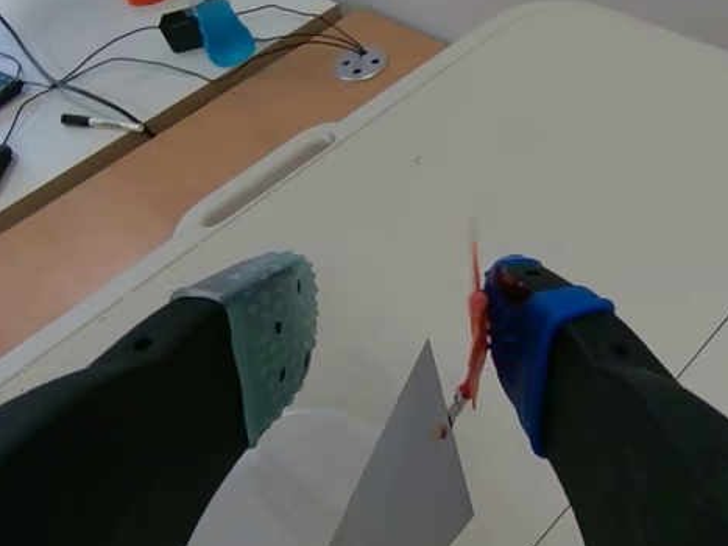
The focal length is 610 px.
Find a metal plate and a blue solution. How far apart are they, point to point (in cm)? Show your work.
Metal plate: pixel (356, 67), depth ≈ 85.0 cm
Blue solution: pixel (226, 36), depth ≈ 86.8 cm
Gap in the image plane ≈ 19.6 cm
Depth gap = 86.8 - 85.0 = 1.8 cm
Total distance = sqrt(gap in the image plane^2 + depth gap^2) = sqrt(19.6^2 + 1.8^2) = 19.7 cm
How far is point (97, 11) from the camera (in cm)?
103.8
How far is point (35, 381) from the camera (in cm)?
31.8
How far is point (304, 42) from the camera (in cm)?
90.9
